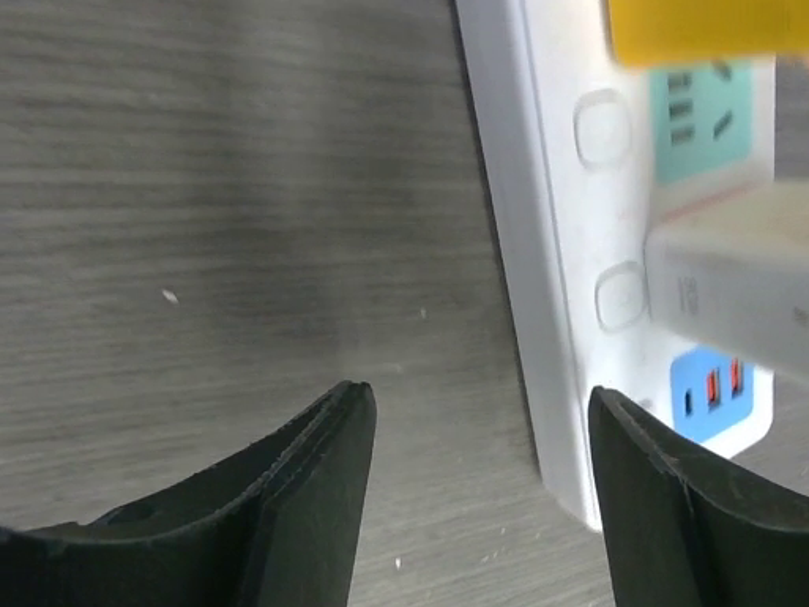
with the gripper stationary, does the yellow cube adapter at (686, 2) need to move left to line up with it? (yes/no) Answer: yes
With the yellow cube adapter at (686, 2) as the fixed target, is the white power strip at (566, 119) moved down or up in the image? Answer: up
Does the claw lie to the right of the white power strip at (566, 119) here? (yes/no) Answer: no
